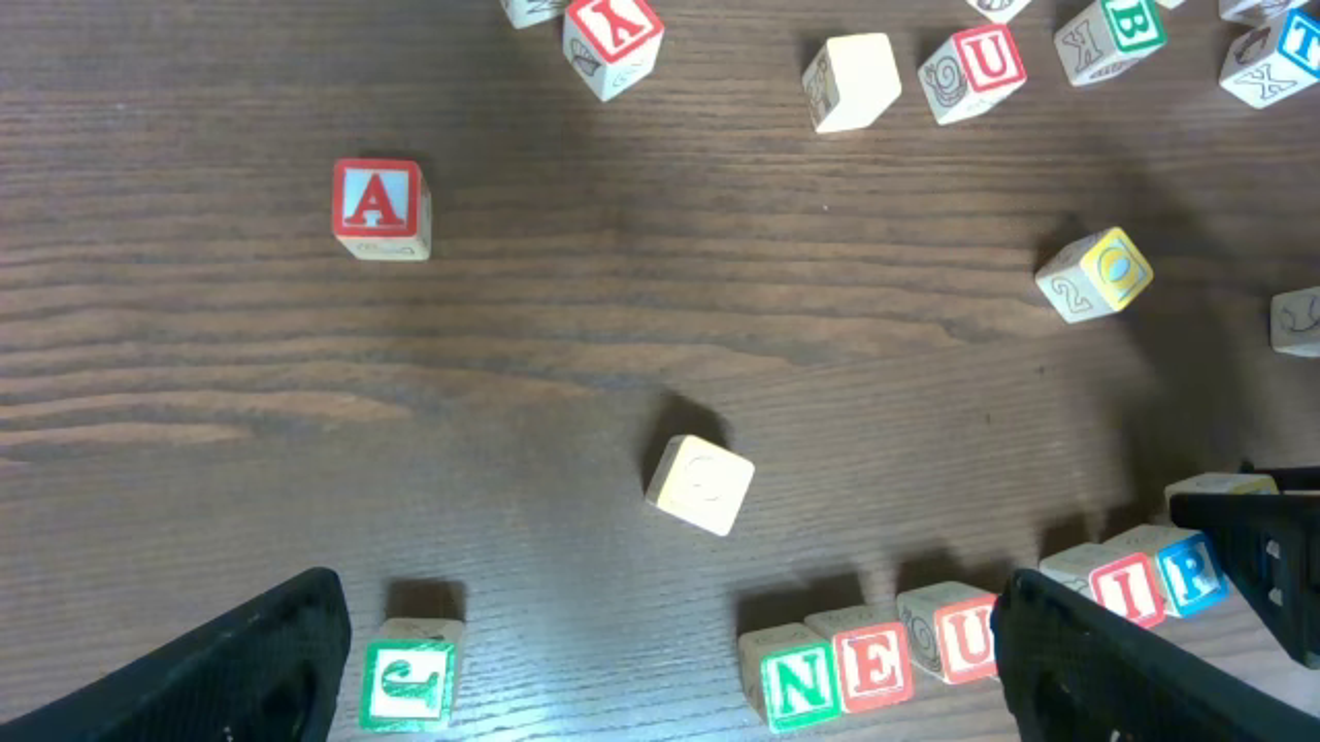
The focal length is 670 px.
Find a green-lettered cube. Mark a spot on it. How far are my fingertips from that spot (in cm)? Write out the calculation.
Where the fingertips would meet: at (657, 609), depth ≈ 9.5 cm
Green-lettered cube: at (415, 652), depth ≈ 23.1 cm
Forward = object depth - fingertip depth = 23.1 - 9.5 = 13.6 cm
Right of the fingertips ≈ -8.5 cm
Down from the fingertips ≈ 6.4 cm
Straight-line distance = √(forward² + right² + down²) = √(13.6² + (-8.5)² + 6.4²) = 17.3 cm
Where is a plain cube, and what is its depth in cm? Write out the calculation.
Pixel: (850, 79)
Edges: (841, 39), (863, 127)
Apparent size = √((863 - 841)² + (127 - 39)²) = 91 px
Actual size ≈ 4.0 cm
Depth = focal length × actual size / apparent size = 670 × 4.0 / 91 = 29.5 cm
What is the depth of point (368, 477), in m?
0.263
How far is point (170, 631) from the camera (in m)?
0.245
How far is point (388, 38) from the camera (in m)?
0.285
